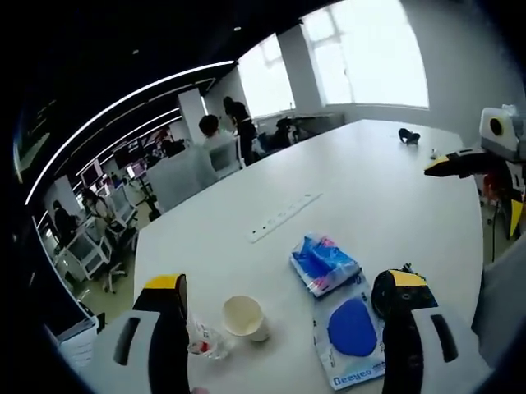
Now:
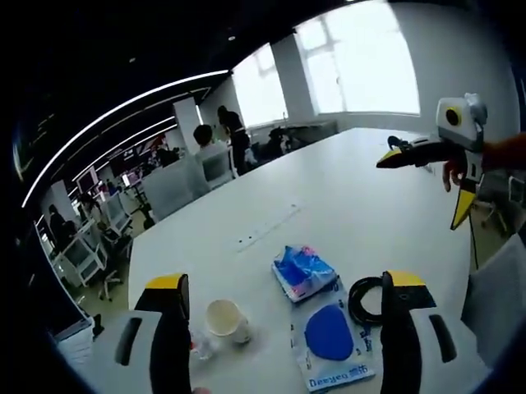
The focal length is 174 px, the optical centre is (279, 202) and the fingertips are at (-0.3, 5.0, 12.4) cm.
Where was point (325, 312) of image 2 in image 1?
[348, 306]
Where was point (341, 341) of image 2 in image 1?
[364, 336]
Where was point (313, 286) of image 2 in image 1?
[336, 279]
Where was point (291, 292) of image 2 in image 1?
[313, 286]
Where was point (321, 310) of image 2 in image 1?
[344, 304]
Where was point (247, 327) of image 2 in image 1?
[266, 323]
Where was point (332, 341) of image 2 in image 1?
[355, 337]
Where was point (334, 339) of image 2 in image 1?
[358, 334]
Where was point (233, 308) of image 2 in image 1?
[253, 304]
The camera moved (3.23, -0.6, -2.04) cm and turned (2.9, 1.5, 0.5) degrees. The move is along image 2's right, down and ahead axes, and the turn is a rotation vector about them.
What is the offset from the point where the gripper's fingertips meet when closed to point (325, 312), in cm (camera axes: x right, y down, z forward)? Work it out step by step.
Same point in image 1: (348, 306)
Lens distortion: too large to triangulate
Depth by eye ≈ 26.1 cm
Right of the camera ≈ 8.2 cm
Down from the camera ≈ 19.9 cm
From the fingertips = (right, down, depth) - fingertips = (8.2, 19.9, 26.1) - (-0.3, 5.0, 12.4) = (8.5, 14.9, 13.7) cm
Is that point where the fingertips would close? no
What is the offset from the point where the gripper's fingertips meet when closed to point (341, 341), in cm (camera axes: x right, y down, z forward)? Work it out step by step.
Same point in image 1: (364, 336)
Lens distortion: too large to triangulate
Depth by eye ≈ 20.4 cm
Right of the camera ≈ 10.1 cm
Down from the camera ≈ 22.7 cm
From the fingertips = (right, down, depth) - fingertips = (10.1, 22.7, 20.4) - (-0.3, 5.0, 12.4) = (10.4, 17.7, 8.0) cm
Is that point where the fingertips would close? no
